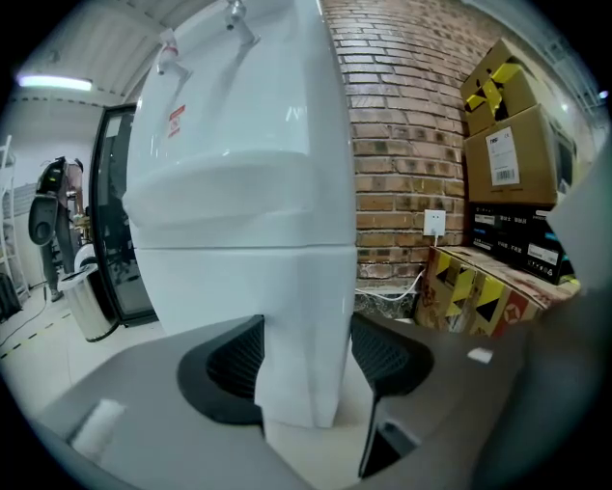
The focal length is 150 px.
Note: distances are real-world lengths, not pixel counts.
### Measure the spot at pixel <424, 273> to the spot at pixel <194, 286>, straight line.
It's about 608 millimeters.

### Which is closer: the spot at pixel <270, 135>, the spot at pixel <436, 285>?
The spot at pixel <270, 135> is in front.

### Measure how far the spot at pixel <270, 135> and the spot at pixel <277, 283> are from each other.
91 millimeters

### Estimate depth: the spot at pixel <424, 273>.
The spot at pixel <424, 273> sits about 427 millimeters away.

